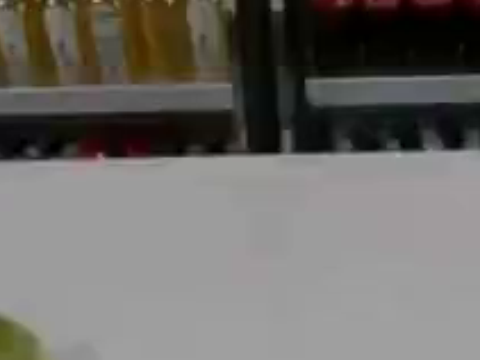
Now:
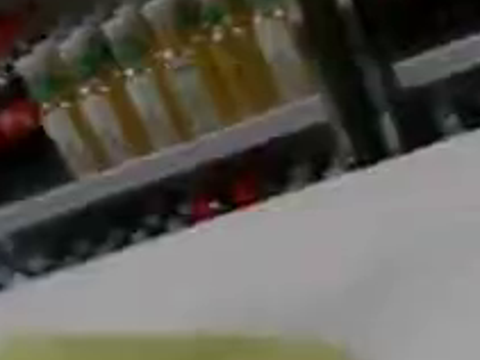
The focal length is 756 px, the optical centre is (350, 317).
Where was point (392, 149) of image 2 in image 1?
[286, 152]
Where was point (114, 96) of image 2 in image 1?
[30, 19]
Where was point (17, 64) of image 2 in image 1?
out of view
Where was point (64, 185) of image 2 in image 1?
out of view
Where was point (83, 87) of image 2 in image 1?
out of view
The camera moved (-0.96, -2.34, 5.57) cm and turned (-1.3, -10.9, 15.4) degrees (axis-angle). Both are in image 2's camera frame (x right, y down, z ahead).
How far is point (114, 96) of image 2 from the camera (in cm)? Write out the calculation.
Same point in image 1: (30, 19)
Lens distortion: small
Corrected for the turn = (30, 19) rotated by (1.3, 10.9, -15.4) degrees = (121, 92)
Shift in x = 121 - 114 = 7 px, too small to triangulate
Depth by eye ~ 113.1 cm
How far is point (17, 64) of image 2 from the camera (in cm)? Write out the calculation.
Same point in image 1: out of view, so can't triangulate
Depth by eye ~ 111.9 cm
